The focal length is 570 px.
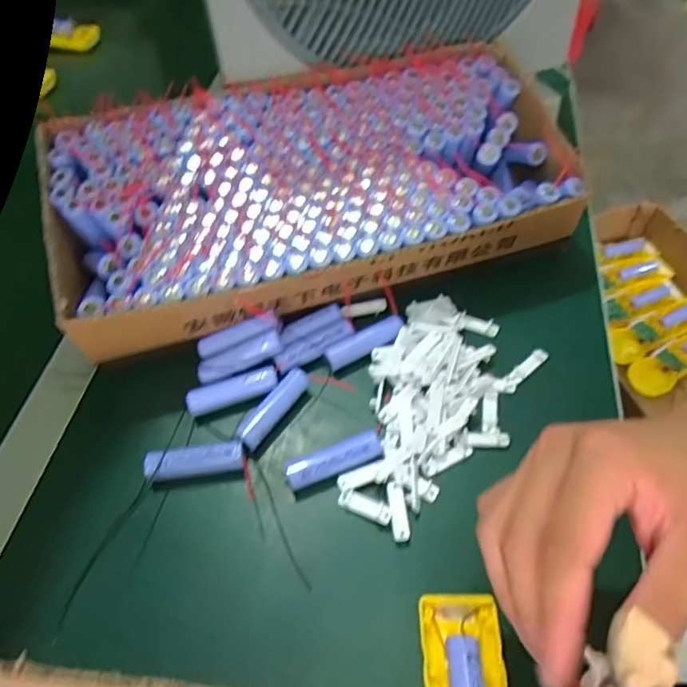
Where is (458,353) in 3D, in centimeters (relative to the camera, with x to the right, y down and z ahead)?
(8.7, 0.8, 42.6)

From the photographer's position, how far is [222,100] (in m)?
0.507

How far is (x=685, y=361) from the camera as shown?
0.737 meters

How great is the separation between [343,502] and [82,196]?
30.9cm

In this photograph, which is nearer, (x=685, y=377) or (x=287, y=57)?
(x=287, y=57)

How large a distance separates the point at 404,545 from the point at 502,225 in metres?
0.246

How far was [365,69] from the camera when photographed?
20.70 inches

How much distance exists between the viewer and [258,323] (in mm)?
427

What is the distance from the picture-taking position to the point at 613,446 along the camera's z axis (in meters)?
0.220

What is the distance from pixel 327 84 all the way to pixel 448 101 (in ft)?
0.362

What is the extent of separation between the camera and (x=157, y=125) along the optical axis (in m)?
0.489

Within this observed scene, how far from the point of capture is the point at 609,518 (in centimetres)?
21.2

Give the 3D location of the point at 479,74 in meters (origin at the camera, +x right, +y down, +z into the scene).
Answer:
(0.125, -0.246, 0.519)

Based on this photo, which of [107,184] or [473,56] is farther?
[473,56]

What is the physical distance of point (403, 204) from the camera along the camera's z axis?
0.447m

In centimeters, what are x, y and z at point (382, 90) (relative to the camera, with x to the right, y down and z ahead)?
(3.5, -22.8, 51.1)

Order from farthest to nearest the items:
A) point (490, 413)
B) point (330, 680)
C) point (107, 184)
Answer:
point (107, 184) → point (490, 413) → point (330, 680)

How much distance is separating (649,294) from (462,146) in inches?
18.90

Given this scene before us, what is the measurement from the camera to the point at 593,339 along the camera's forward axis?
0.455 meters

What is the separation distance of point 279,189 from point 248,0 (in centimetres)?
17.1

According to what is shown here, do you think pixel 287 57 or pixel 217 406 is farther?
pixel 287 57

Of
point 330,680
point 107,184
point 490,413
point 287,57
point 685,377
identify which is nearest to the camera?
point 330,680

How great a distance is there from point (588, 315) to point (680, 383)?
1.210 ft
